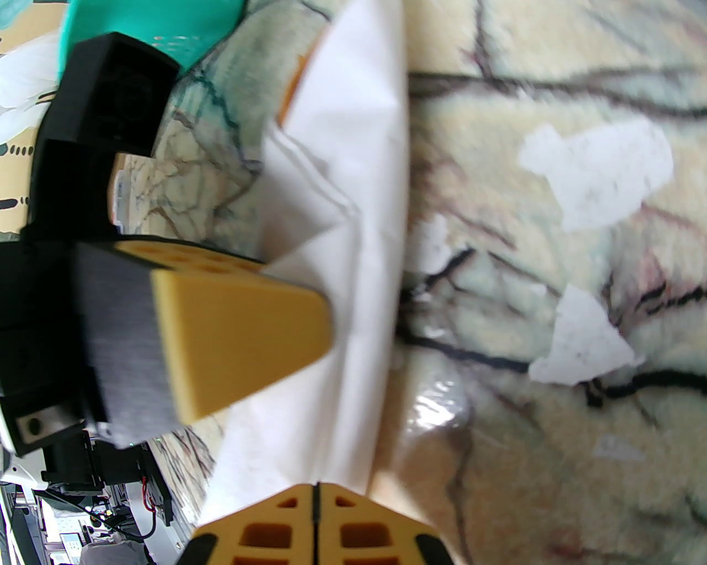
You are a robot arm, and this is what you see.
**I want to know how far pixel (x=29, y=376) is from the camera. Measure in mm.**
79 millimetres

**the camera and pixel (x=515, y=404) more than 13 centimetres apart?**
no

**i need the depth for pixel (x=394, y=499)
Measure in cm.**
9.6 centimetres

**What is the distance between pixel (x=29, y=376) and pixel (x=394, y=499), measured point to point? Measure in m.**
0.114 metres

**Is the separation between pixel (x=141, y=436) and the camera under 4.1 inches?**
yes

